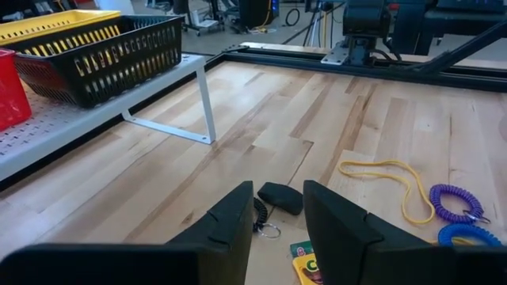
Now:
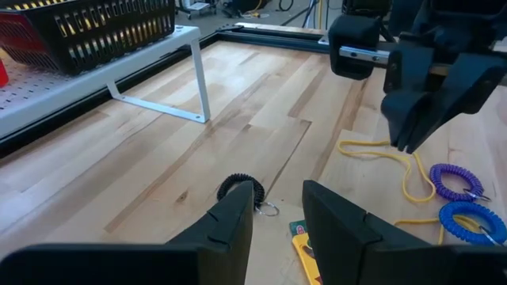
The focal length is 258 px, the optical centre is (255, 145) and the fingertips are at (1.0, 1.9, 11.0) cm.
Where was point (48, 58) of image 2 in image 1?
[67, 95]
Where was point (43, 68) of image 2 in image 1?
[62, 102]
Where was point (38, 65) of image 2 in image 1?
[58, 99]
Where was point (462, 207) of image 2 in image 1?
[461, 229]
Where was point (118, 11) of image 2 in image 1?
[129, 49]
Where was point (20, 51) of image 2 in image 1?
[43, 88]
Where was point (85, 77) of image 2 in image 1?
[99, 109]
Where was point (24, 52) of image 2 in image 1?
[47, 89]
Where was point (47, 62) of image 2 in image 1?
[66, 98]
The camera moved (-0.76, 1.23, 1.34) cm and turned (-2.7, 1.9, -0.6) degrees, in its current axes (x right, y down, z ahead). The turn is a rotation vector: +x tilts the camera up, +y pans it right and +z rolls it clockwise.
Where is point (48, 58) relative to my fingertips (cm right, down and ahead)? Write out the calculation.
Same point in image 1: (67, 95)
Lens distortion: small
Corrected for the turn = (67, 95) rotated by (2.7, -1.9, 0.6) degrees = (52, 79)
Parallax in y = 79 - 58 = 21 px
Pixels from centre = 79 - 145 = -66 px
Depth = (focal length * move down - pixels from centre * move ahead) / parallax = (258 * 1.23 - (-66) * 1.34) / 21 = (317.34 - (-88.44)) / 21 = 405.78 / 21 = 19.3 cm
Right of the camera ≈ -15.7 cm
Down from the camera ≈ -6.6 cm
Offset = (right, down, depth) - fingertips = (-15.7, -6.6, 19.3) - (1.0, 1.9, 11.0) = (-16.7, -8.5, 8.3) cm
Between the fingers? no
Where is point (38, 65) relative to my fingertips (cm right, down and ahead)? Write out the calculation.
Same point in image 1: (58, 99)
Lens distortion: small
Corrected for the turn = (58, 99) rotated by (2.7, -1.9, 0.6) degrees = (43, 83)
Parallax in y = 83 - 65 = 18 px
Pixels from centre = 83 - 145 = -62 px
Depth = (focal length * move down - pixels from centre * move ahead) / parallax = (258 * 1.23 - (-62) * 1.34) / 18 = (317.34 - (-83.08)) / 18 = 400.42 / 18 = 22.2 cm
Right of the camera ≈ -19.0 cm
Down from the camera ≈ -7.0 cm
Offset = (right, down, depth) - fingertips = (-19.0, -7.0, 22.2) - (1.0, 1.9, 11.0) = (-20.0, -8.9, 11.2) cm
Between the fingers? no
